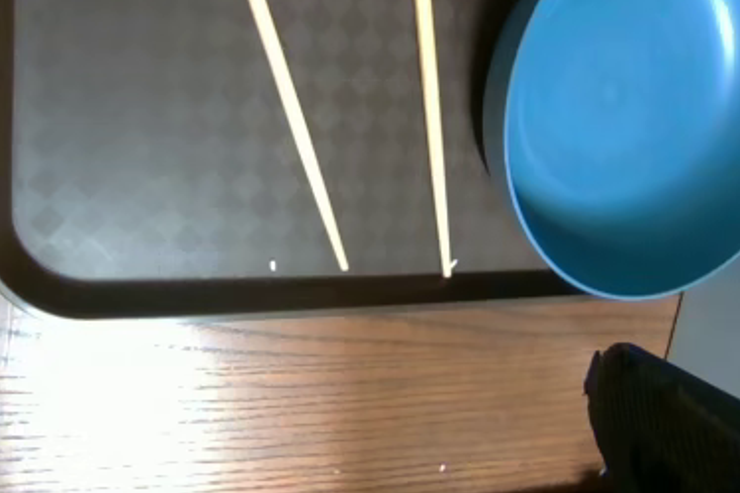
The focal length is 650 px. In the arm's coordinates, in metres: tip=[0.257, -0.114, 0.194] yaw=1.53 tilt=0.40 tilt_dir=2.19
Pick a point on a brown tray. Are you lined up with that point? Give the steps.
Brown tray: pixel (143, 198)
Where the gripper would land: (137, 137)
Error right in the image ≈ 0.002 m
Error up in the image ≈ -0.028 m
Image right, in the arm's axes = (cos(yaw), sin(yaw)) = (cos(1.53), sin(1.53)) = (0.041, 0.999)
Image up, in the arm's axes = (-sin(yaw), cos(yaw)) = (-0.999, 0.041)
Move = error right × image right + error up × image up = 0.002 × (0.041, 0.999) + (-0.028) × (-0.999, 0.041) = (0.028, 0.001) m
Target = tip + move = (0.257, -0.114) + (0.028, 0.001) = (0.285, -0.113) m
Distance to move = √(0.028² + 0.001²) = 0.028 m
Lined up (within 0.02 m)? 0.028 ≥ 0.02, so no
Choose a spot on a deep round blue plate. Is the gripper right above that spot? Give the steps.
Deep round blue plate: pixel (665, 103)
Where the gripper would land: (137, 137)
Error right in the image ≈ 0.292 m
Error up in the image ≈ 0.008 m
Image right, in the arm's axes = (cos(yaw), sin(yaw)) = (cos(1.53), sin(1.53)) = (0.041, 0.999)
Image up, in the arm's axes = (-sin(yaw), cos(yaw)) = (-0.999, 0.041)
Move = error right × image right + error up × image up = 0.292 × (0.041, 0.999) + 0.008 × (-0.999, 0.041) = (0.004, 0.292) m
Target = tip + move = (0.257, -0.114) + (0.004, 0.292) = (0.261, 0.178) m
Distance to move = √(0.004² + 0.292²) = 0.292 m
Lined up (within 0.02 m)? 0.292 ≥ 0.02, so no
